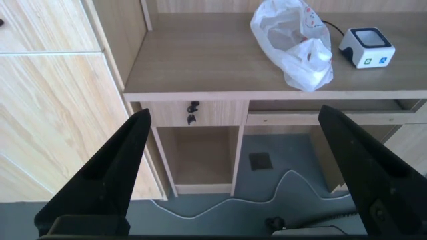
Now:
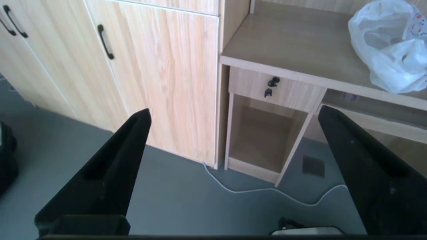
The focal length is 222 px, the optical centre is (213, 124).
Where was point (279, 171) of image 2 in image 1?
[230, 182]
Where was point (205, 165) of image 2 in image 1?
[152, 199]
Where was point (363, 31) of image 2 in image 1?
[266, 30]
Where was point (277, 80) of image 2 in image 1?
[197, 103]
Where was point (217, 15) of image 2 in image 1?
[101, 51]
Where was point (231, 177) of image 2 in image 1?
[185, 203]
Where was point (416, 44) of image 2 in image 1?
[315, 43]
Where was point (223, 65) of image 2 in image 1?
[132, 102]
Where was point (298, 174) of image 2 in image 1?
[248, 173]
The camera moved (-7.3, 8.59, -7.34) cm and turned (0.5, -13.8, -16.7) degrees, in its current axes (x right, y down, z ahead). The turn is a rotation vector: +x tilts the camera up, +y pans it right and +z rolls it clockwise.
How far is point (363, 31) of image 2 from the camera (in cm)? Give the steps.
Match in image 1: (266, 30)
Lens distortion: small
Without the rotation = (266, 30) rotated by (-0.5, 13.8, 16.7) degrees = (355, 52)
Shift in y = 52 - 31 = 21 px
Pixels from centre = 52 - 124 = -72 px
Depth = (focal length · move down - pixels from centre · move ahead) / shift = (222 · 8.59 - (-72) · (-7.34)) / 21 = (1906.98 - 528.48) / 21 = 1378.5 / 21 = 65.6 cm
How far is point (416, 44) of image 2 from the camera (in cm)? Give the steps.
Match in image 1: (315, 43)
Lens distortion: small
Without the rotation = (315, 43) rotated by (-0.5, 13.8, 16.7) degrees = (412, 78)
Shift in y = 78 - 44 = 34 px
Pixels from centre = 78 - 124 = -46 px
Depth = (focal length · move down - pixels from centre · move ahead) / shift = (222 · 8.59 - (-46) · (-7.34)) / 34 = (1906.98 - 337.64) / 34 = 1569.34 / 34 = 46.2 cm
